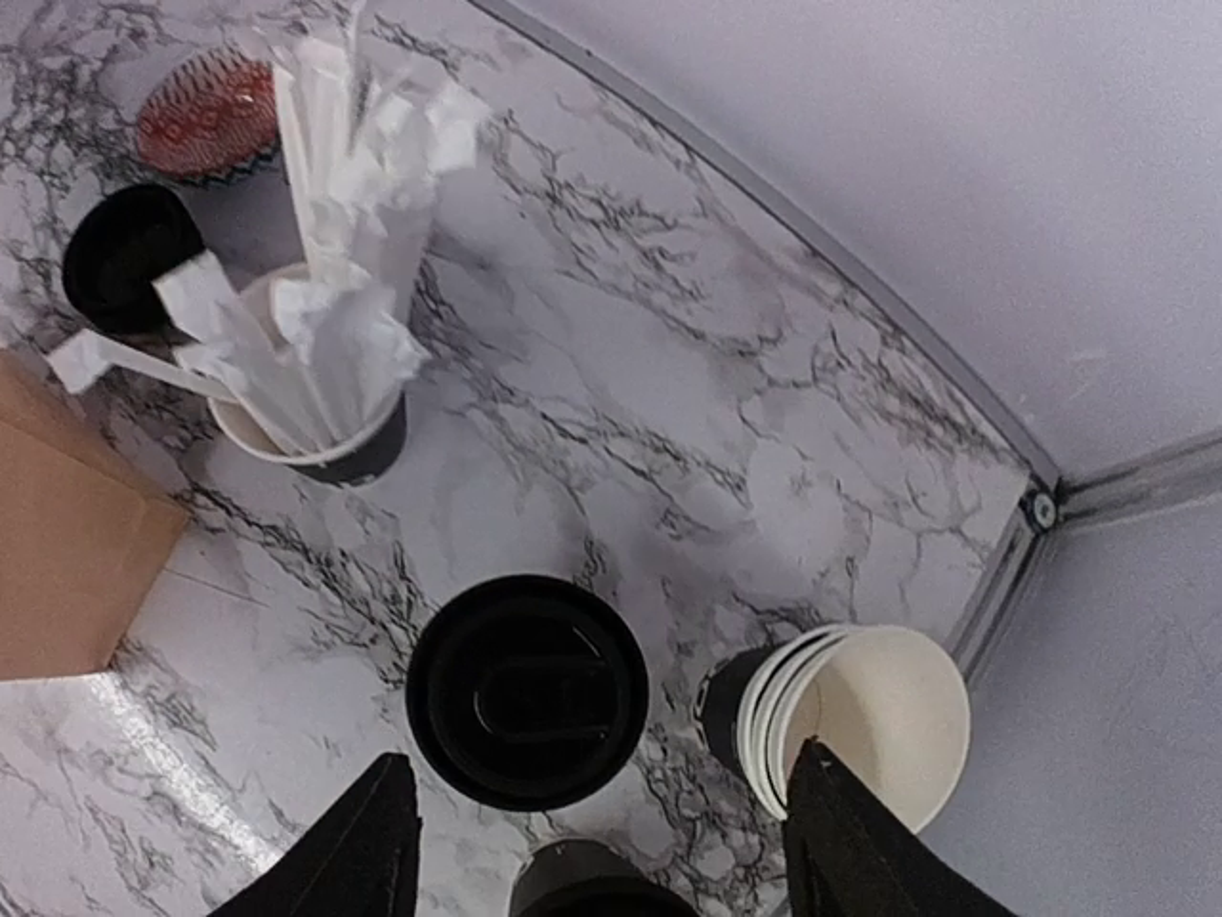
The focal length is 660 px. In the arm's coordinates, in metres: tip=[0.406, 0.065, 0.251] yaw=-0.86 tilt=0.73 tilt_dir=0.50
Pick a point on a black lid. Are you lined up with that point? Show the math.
Black lid: pixel (527, 682)
Where the gripper would land if lowered straight down: (530, 700)
Offset right in the image ~ -0.001 m
Offset up in the image ~ 0.007 m
Image right, in the arm's axes = (cos(yaw), sin(yaw)) = (cos(-0.86), sin(-0.86)) = (0.652, -0.758)
Image up, in the arm's axes = (-sin(yaw), cos(yaw)) = (0.758, 0.652)
Move = offset right * image right + offset up * image up = -0.001 * (0.652, -0.758) + 0.007 * (0.758, 0.652) = (0.005, 0.005) m
New position = tip + move = (0.406, 0.065) + (0.005, 0.005) = (0.411, 0.070) m
Length of the move = sqrt(0.005**2 + 0.005**2) = 0.007 m
Lined up (within 0.02 m)? 0.007 < 0.02, so yes
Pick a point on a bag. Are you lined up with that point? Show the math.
Bag: pixel (90, 530)
Where the gripper would land if lowered straight down: (530, 700)
Offset right in the image ~ -0.186 m
Offset up in the image ~ 0.054 m
Image right, in the arm's axes = (cos(yaw), sin(yaw)) = (cos(-0.86), sin(-0.86)) = (0.652, -0.758)
Image up, in the arm's axes = (-sin(yaw), cos(yaw)) = (0.758, 0.652)
Move = offset right * image right + offset up * image up = -0.186 * (0.652, -0.758) + 0.054 * (0.758, 0.652) = (-0.080, 0.176) m
New position = tip + move = (0.406, 0.065) + (-0.080, 0.176) = (0.326, 0.241) m
Length of the move = sqrt((-0.080)**2 + 0.176**2) = 0.193 m
Lined up (within 0.02 m)? 0.193 >= 0.02, so no
